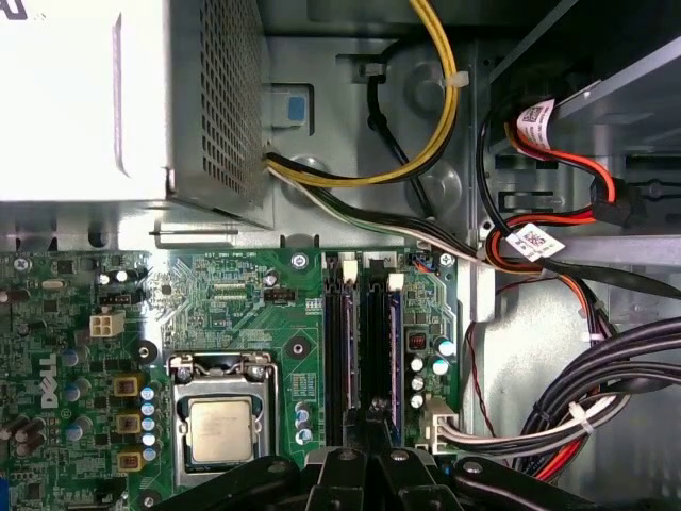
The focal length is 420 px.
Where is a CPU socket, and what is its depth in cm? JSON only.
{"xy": [226, 393], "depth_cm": 20.3}
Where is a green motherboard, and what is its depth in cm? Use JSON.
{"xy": [160, 369], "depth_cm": 20.5}
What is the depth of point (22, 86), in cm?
6.3
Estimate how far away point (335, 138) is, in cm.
21.7
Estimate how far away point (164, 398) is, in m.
0.204
